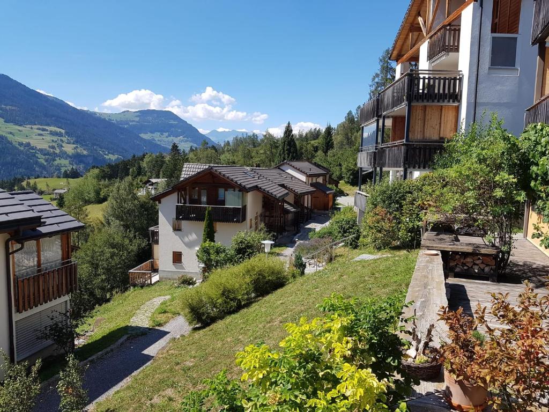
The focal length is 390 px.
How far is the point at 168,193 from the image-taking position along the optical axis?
26.1 meters

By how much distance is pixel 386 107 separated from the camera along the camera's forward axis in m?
19.3

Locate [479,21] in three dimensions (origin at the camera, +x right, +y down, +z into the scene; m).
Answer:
(7.98, -7.18, 15.05)

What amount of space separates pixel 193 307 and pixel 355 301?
33.0ft

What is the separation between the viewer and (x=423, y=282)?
6.92 metres

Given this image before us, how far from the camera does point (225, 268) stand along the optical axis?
1852 cm

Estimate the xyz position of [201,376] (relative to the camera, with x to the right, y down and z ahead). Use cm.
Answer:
(-159, 373, 848)

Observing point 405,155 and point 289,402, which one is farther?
point 405,155

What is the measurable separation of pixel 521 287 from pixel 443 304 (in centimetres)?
414

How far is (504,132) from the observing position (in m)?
8.87

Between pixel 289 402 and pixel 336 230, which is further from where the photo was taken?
pixel 336 230

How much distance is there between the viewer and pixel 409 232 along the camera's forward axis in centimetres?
1562

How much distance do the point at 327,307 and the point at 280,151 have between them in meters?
69.5

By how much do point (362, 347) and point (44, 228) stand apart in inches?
425

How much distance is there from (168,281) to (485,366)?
24269 mm

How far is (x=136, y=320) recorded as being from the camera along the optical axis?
16938mm

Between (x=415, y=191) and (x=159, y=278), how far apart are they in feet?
61.7

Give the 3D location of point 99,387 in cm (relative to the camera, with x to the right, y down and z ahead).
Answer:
(-453, 471, 1005)

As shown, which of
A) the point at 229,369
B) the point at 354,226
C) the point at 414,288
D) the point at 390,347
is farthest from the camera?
the point at 354,226

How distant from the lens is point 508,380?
308 centimetres

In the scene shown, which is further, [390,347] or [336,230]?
[336,230]

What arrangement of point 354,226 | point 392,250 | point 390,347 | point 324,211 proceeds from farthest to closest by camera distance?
point 324,211 → point 354,226 → point 392,250 → point 390,347

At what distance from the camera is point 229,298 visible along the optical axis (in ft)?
45.3
